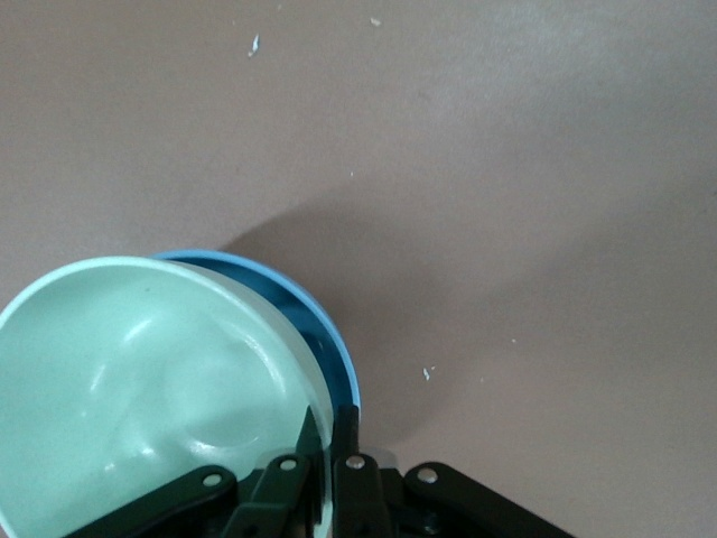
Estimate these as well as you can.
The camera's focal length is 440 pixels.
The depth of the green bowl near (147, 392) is 0.19m.
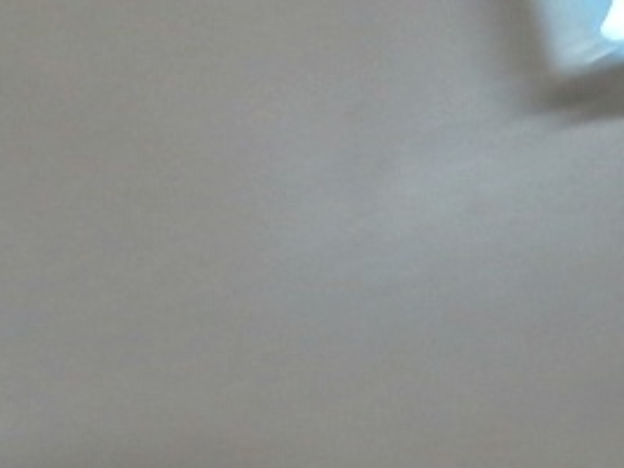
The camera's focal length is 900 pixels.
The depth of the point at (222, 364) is 0.47m.
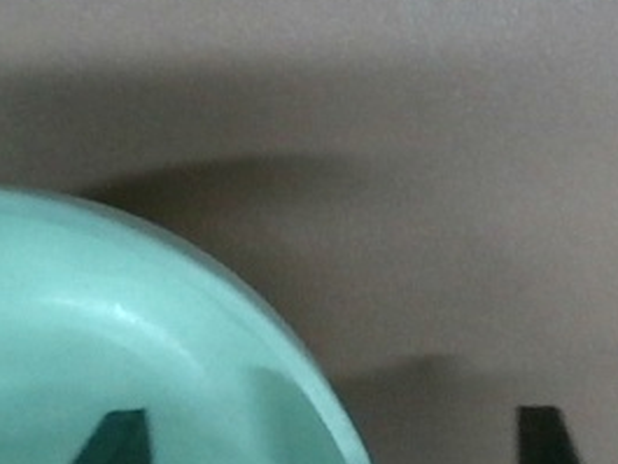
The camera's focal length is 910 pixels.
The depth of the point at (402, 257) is 0.18m.
